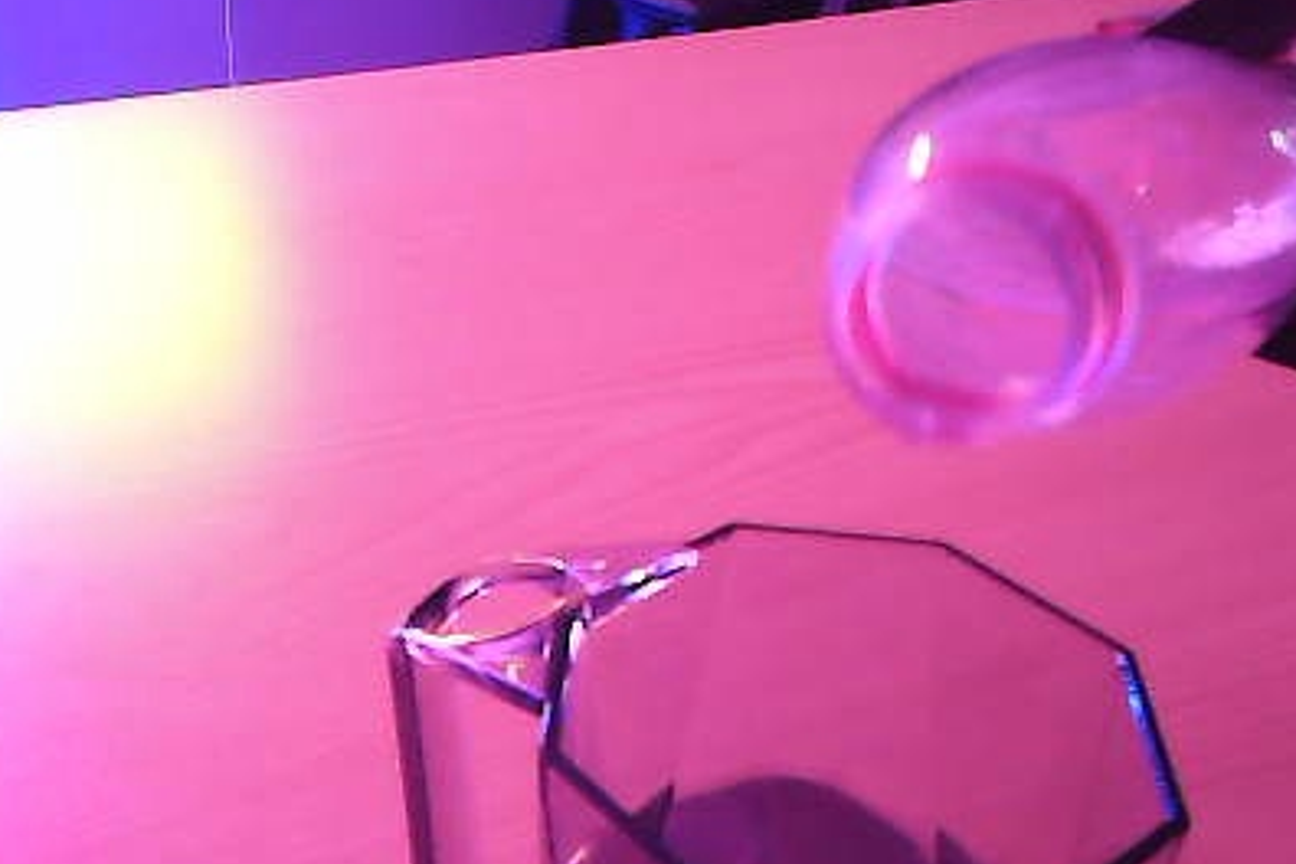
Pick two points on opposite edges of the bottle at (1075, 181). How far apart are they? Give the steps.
Physical span ~ 4.9 cm
Endpoints: (1050, 43), (1119, 410)
Apparent span = sqrt((1119 - 1050)**2 + (410 - 43)**2) = 373 px
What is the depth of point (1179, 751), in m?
0.336
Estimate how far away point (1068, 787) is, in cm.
20.4
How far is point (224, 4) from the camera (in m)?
1.881
